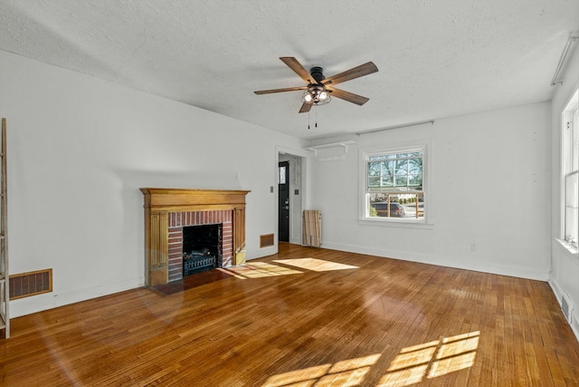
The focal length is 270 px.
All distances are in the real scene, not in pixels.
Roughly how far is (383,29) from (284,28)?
802 mm

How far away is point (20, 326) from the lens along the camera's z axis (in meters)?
2.45

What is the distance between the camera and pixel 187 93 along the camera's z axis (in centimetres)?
366

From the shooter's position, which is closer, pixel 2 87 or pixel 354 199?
pixel 2 87

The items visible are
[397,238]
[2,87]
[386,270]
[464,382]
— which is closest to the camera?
[464,382]

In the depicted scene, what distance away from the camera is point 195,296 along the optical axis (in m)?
3.18

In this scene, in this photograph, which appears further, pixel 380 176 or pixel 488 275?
pixel 380 176

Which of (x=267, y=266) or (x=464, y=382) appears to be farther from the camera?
(x=267, y=266)

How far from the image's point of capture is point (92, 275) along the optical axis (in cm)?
313

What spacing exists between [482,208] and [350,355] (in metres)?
3.60

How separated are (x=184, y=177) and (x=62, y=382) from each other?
2.72 metres

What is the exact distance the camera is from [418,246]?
4945 millimetres

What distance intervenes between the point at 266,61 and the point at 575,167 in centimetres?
343

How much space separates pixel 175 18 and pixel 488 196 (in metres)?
4.75

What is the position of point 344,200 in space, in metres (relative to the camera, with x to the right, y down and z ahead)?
(1.18, 0.16, 5.93)

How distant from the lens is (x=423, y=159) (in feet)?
16.3

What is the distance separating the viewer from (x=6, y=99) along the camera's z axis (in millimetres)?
2607

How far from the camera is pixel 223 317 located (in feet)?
8.71

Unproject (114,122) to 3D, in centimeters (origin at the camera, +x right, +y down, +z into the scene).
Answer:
(-213, -86, 333)

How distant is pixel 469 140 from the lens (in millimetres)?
4418

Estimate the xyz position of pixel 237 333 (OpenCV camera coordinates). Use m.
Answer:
(-0.45, 1.20, 2.36)

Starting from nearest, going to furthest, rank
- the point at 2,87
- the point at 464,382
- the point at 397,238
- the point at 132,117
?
the point at 464,382 < the point at 2,87 < the point at 132,117 < the point at 397,238

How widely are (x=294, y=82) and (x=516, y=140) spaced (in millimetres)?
3441
